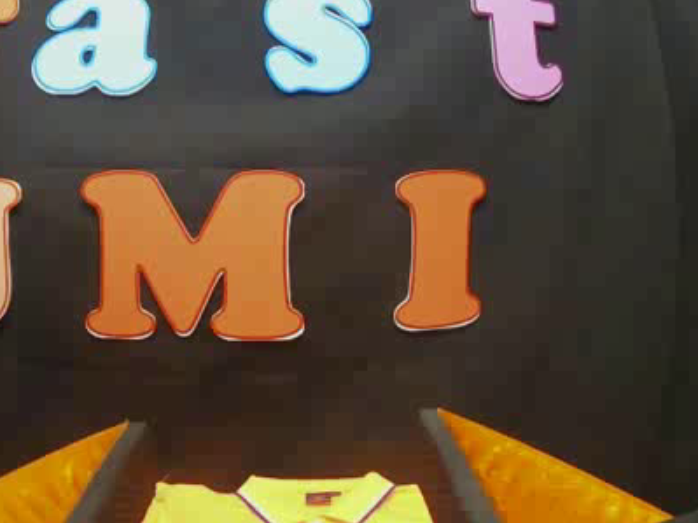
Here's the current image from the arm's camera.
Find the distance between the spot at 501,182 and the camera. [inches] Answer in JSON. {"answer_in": 39.1}
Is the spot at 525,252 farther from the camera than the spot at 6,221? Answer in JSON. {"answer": true}
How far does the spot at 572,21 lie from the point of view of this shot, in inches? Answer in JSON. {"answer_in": 39.8}
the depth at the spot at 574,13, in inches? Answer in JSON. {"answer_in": 39.8}
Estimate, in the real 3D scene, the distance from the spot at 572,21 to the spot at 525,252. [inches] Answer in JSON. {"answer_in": 22.1}
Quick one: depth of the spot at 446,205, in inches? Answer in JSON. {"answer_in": 38.3}
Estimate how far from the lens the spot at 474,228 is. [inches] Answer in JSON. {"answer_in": 38.9}
